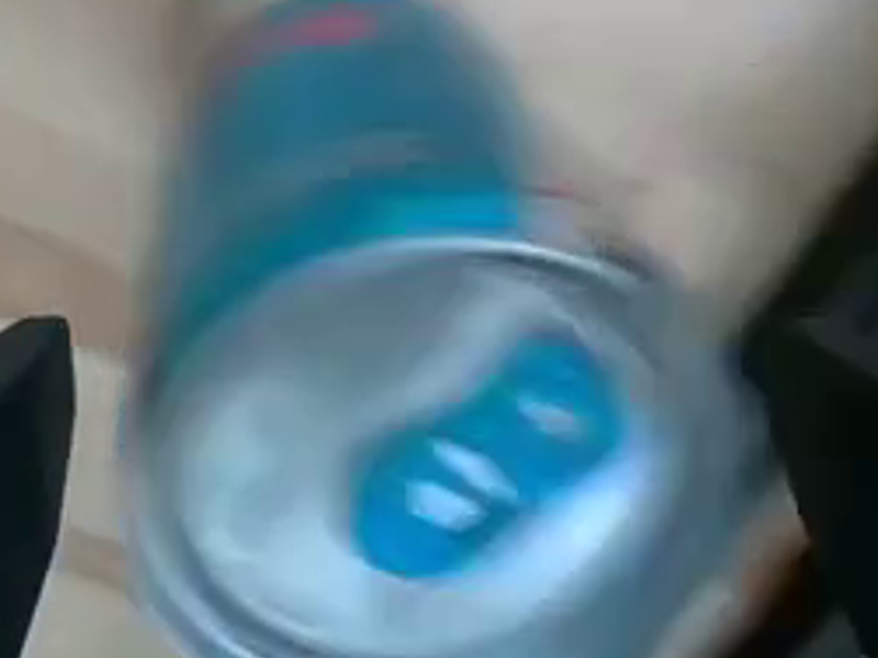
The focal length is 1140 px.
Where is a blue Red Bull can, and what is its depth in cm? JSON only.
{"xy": [439, 425], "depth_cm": 9.3}
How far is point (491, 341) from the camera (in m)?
0.09
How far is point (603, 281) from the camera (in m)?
0.09
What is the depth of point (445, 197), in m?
0.09
